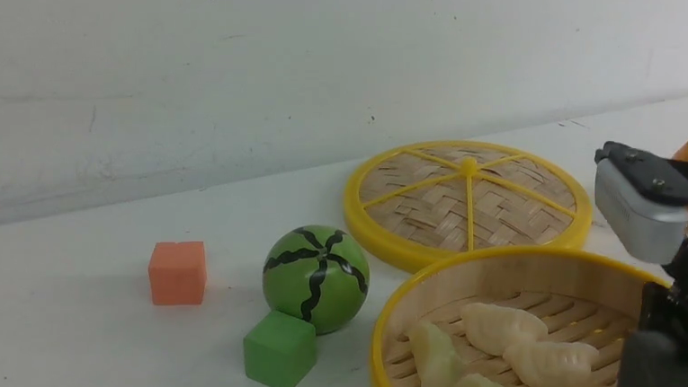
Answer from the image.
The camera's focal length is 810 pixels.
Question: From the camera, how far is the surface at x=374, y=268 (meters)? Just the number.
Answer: 0.651

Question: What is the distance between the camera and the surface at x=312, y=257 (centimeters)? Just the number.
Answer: 54.7

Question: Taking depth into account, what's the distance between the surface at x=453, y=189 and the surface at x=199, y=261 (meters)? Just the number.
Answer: 0.234

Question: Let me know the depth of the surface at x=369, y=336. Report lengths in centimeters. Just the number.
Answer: 57.8

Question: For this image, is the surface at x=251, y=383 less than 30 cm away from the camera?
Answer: No

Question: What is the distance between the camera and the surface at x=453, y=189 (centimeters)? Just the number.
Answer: 70.5

